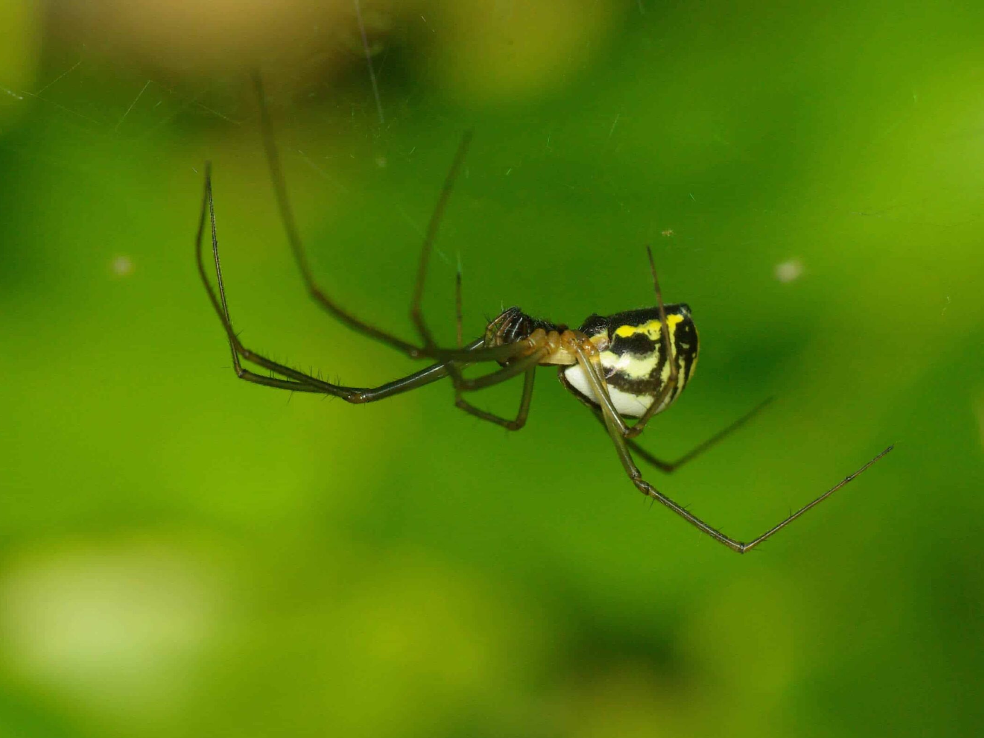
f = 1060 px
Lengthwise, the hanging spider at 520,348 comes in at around 4.0 cm.
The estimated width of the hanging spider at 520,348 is 1.6 cm.
